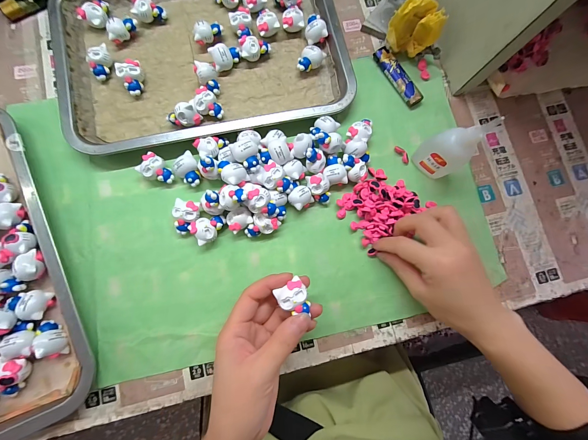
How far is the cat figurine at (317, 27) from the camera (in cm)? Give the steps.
Opposite edges: (315, 14), (315, 44)
Physical size ~ 3.6 cm
Size in the image = 44 - 14 = 30 px
Focal length ~ 260 px
Distance = focal length * physical size / size in the image = 260 * 3.6 / 30 = 31.2 cm
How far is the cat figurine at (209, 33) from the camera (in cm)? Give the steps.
Opposite edges: (193, 32), (222, 32)
Physical size ~ 3.4 cm
Size in the image = 222 - 193 = 29 px
Distance = focal length * physical size / size in the image = 260 * 3.4 / 29 = 30.5 cm
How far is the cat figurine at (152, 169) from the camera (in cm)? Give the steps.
Opposite edges: (141, 158), (174, 179)
Physical size ~ 4.0 cm
Size in the image = sqrt((174 - 141)**2 + (179 - 158)**2) = 39 px
Distance = focal length * physical size / size in the image = 260 * 4.0 / 39 = 26.7 cm
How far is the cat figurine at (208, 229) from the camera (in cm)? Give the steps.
Opposite edges: (189, 233), (224, 219)
Physical size ~ 3.8 cm
Size in the image = sqrt((224 - 189)**2 + (233 - 219)**2) = 38 px
Distance = focal length * physical size / size in the image = 260 * 3.8 / 38 = 26.0 cm
